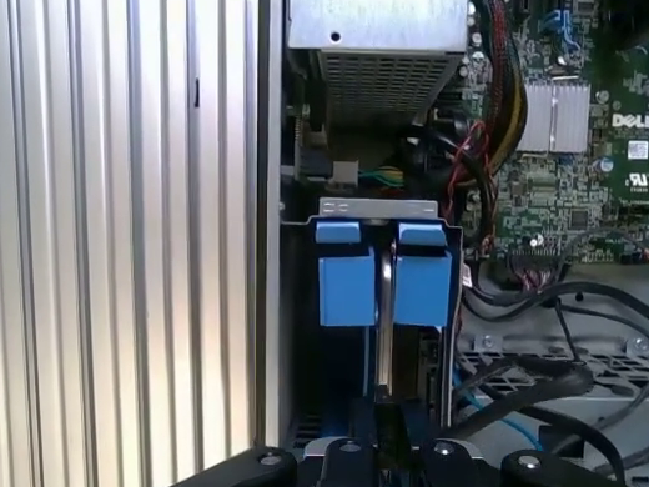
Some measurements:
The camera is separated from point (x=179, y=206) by 0.341 m.
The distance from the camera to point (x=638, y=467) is 0.240 m.
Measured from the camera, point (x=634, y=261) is 0.307 m away.
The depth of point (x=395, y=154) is 0.311 m.
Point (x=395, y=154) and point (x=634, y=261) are 0.169 m apart.
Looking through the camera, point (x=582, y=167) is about 0.315 m away.
